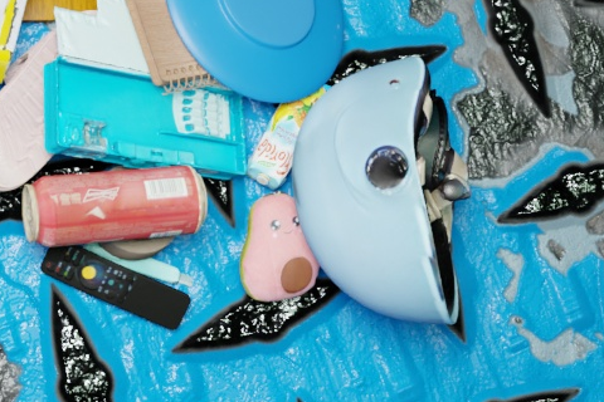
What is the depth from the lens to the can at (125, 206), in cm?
109.7
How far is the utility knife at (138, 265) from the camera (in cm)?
116.1
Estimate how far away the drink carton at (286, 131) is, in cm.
121.4
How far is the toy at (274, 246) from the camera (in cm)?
118.0
